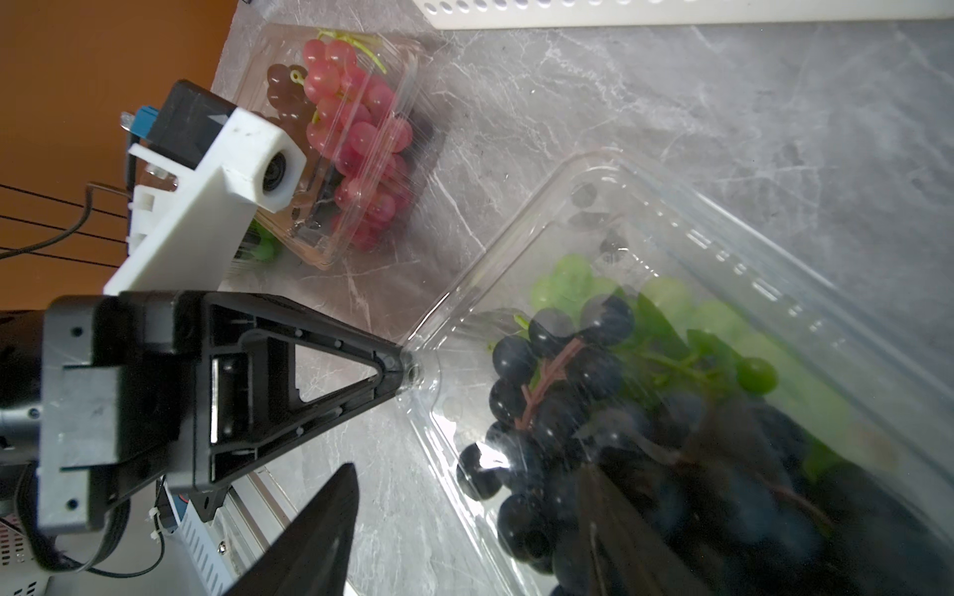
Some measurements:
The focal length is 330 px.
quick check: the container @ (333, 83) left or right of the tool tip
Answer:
Should be left.
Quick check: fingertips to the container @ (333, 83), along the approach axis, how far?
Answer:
Looks like 17.5 cm.
